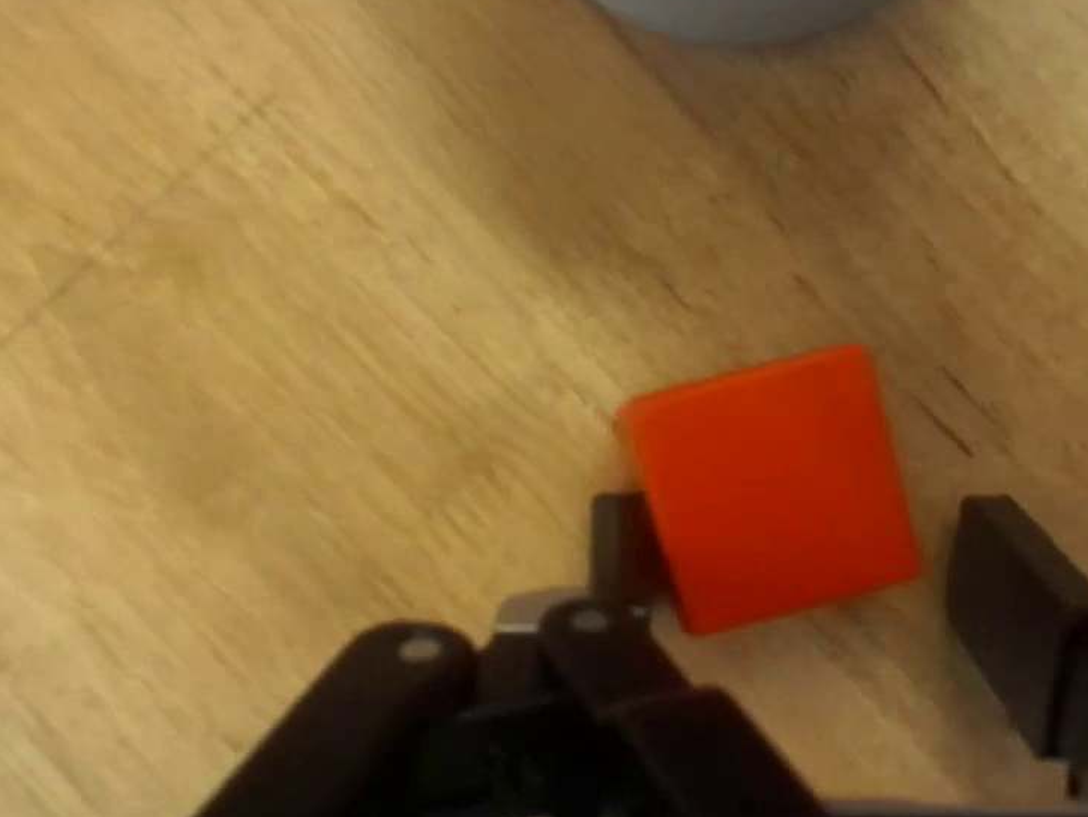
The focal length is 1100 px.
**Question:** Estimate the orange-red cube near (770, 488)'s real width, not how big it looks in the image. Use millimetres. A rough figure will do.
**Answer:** Somewhere near 34 mm.

